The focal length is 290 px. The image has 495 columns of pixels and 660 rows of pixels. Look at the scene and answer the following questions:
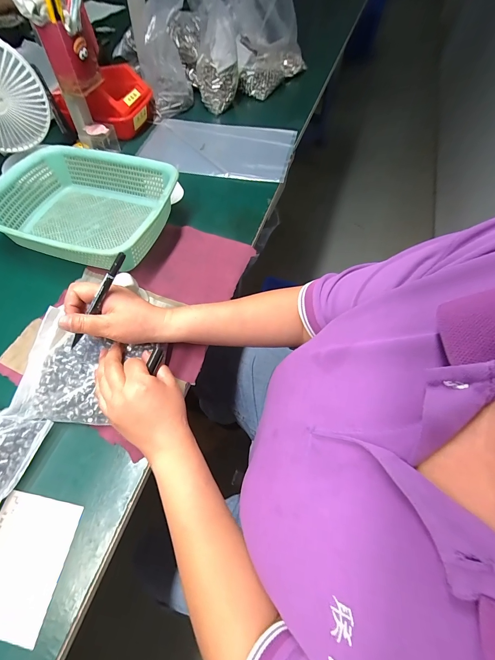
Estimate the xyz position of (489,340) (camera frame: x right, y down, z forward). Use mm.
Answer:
(133, 6, 178)

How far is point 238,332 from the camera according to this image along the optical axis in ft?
1.209

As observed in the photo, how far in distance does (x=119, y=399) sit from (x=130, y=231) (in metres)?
0.346

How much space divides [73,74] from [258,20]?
535 mm

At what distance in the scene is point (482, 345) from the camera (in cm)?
17.9

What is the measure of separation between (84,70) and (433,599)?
0.808 meters

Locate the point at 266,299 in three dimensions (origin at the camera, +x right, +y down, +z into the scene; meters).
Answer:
(0.021, -0.041, 0.381)

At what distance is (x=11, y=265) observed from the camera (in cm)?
45.1

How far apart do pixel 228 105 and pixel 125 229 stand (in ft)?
1.531

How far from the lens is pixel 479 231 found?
237mm

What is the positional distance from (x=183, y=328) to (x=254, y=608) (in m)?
0.265

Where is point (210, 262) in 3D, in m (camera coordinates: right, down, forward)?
(-0.066, -0.115, 0.479)

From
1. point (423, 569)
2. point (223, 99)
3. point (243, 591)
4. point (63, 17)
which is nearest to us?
point (423, 569)

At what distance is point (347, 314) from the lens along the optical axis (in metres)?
0.301

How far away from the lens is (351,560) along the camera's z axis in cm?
18.6

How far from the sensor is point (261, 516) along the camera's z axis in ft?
0.820

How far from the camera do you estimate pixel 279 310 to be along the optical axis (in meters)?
0.372

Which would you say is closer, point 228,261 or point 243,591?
point 243,591

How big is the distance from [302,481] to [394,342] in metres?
0.130

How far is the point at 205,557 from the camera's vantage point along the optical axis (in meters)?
0.256

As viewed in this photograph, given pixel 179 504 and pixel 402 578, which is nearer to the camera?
pixel 402 578

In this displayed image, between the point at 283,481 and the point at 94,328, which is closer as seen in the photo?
the point at 283,481

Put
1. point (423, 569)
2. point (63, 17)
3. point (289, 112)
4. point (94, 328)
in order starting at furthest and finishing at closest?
point (289, 112)
point (63, 17)
point (94, 328)
point (423, 569)
